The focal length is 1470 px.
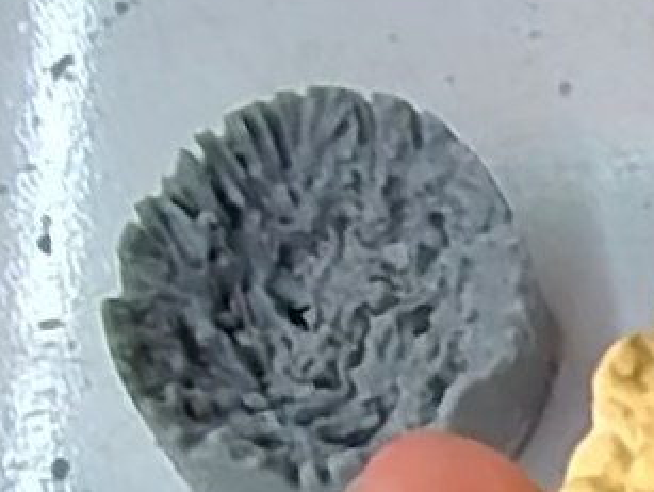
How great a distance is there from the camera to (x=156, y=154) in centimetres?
22.5

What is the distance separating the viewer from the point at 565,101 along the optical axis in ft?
0.713

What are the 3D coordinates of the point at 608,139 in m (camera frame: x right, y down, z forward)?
(0.041, -0.015, 0.213)

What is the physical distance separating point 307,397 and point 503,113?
0.055m

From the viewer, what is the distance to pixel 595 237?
0.205 m

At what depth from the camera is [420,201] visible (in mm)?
195

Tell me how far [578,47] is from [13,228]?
0.289 feet

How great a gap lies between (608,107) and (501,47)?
20 millimetres

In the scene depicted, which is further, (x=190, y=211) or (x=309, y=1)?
(x=309, y=1)

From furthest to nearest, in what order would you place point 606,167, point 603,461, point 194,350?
point 606,167
point 194,350
point 603,461

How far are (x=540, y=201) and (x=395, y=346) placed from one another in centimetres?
3.3

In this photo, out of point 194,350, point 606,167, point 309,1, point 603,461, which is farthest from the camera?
point 309,1

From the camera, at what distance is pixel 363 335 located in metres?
0.193

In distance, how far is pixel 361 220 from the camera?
0.649 feet

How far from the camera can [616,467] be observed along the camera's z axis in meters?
0.099

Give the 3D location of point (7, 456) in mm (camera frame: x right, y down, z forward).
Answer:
(-42, 28, 204)

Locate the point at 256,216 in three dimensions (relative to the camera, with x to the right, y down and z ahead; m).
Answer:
(-0.009, -0.004, 0.196)

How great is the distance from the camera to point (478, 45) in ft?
0.738

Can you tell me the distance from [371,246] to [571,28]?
0.172ft

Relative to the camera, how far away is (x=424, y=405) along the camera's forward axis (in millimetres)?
187

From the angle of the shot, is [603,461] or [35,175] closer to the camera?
[603,461]

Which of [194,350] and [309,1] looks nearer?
[194,350]
